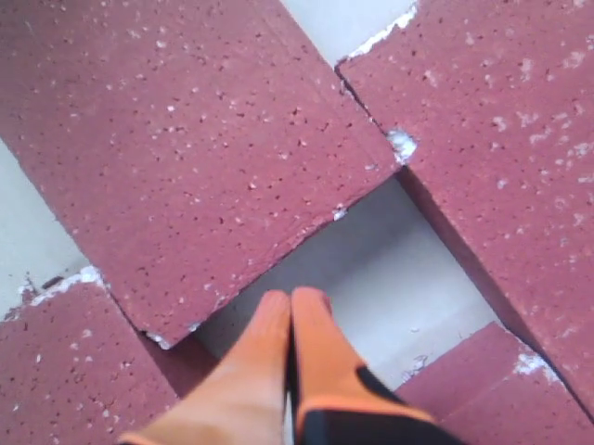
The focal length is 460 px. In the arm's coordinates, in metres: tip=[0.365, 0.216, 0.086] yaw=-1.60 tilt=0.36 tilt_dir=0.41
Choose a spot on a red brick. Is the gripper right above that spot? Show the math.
Red brick: pixel (187, 132)
Going straight down, the gripper lands at: (324, 263)
Gap right in the image ≈ -0.051 m
Gap up in the image ≈ 0.057 m
Image right, in the arm's axes = (cos(yaw), sin(yaw)) = (cos(-1.60), sin(-1.60)) = (-0.029, -1.000)
Image up, in the arm's axes = (-sin(yaw), cos(yaw)) = (1.000, -0.029)
Move = gap right * image right + gap up * image up = -0.051 * (-0.029, -1.000) + 0.057 * (1.000, -0.029) = (0.058, 0.049) m
Goal = tip + move = (0.365, 0.216) + (0.058, 0.049) = (0.423, 0.265) m
Distance to move = sqrt(0.058^2 + 0.049^2) = 0.076 m
Lined up (within 0.02 m)? 0.076 >= 0.02, so no
